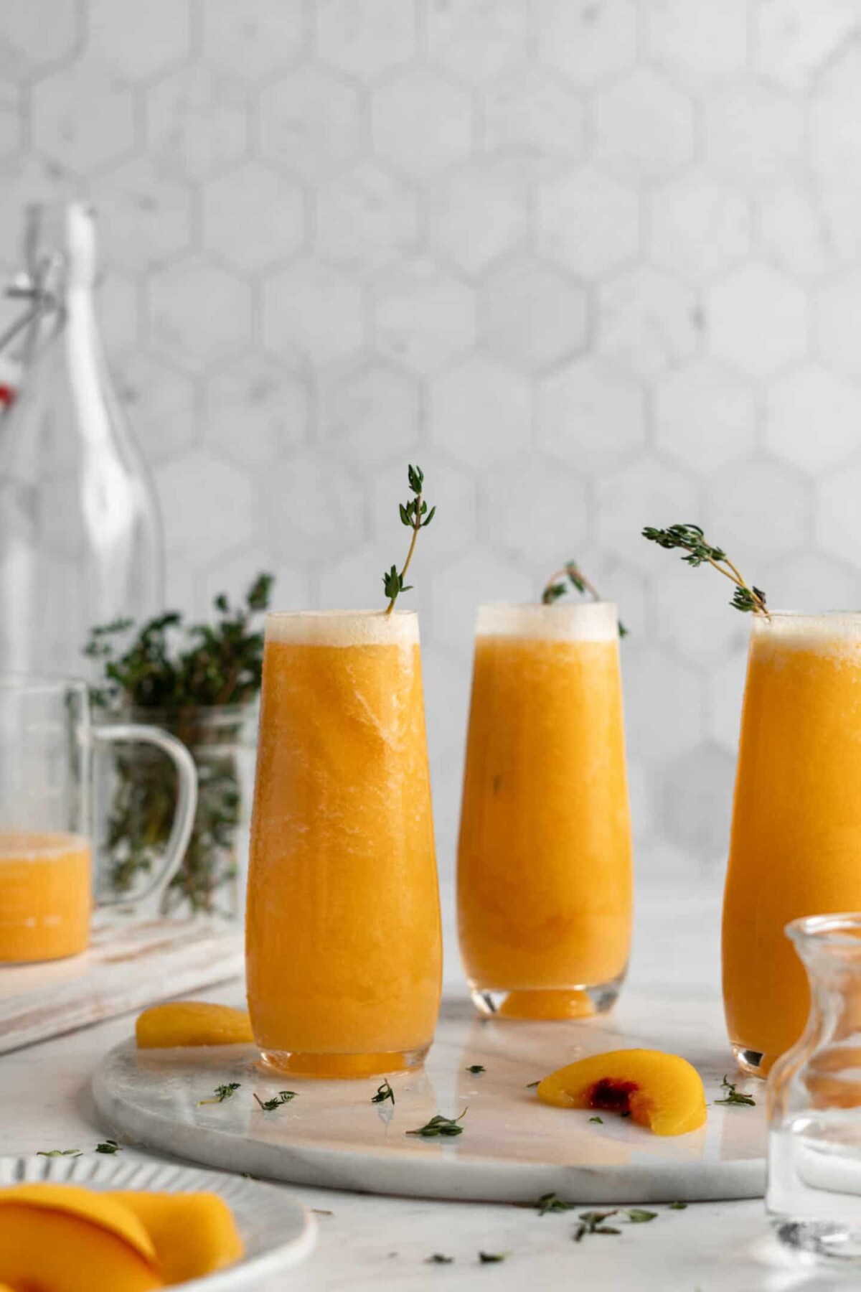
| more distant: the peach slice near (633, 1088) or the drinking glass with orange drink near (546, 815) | the drinking glass with orange drink |
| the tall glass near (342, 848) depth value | 78 centimeters |
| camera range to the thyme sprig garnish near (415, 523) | 74 centimeters |
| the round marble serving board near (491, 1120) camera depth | 73 centimeters |
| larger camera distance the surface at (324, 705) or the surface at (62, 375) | the surface at (62, 375) |
